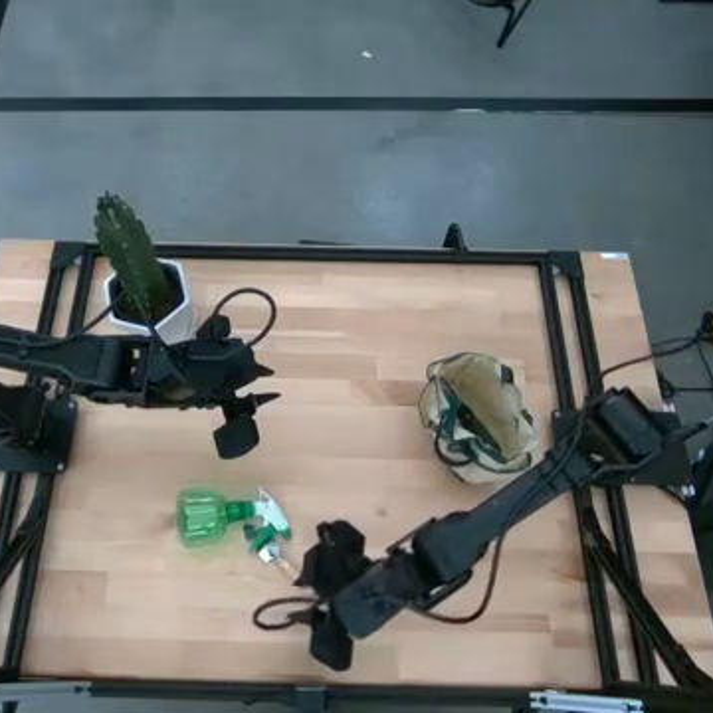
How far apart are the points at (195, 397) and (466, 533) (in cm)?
36.3
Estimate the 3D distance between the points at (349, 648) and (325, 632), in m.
0.043
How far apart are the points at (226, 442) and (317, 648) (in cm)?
27.3
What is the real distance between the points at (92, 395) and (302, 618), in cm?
39.7
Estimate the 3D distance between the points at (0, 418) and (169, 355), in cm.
34.8
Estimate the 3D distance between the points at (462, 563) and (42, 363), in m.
0.522
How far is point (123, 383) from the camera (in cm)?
74.0
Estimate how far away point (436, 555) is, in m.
0.722
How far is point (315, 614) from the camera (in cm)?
80.4
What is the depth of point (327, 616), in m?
0.804
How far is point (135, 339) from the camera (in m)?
0.753
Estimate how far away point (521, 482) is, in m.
0.680
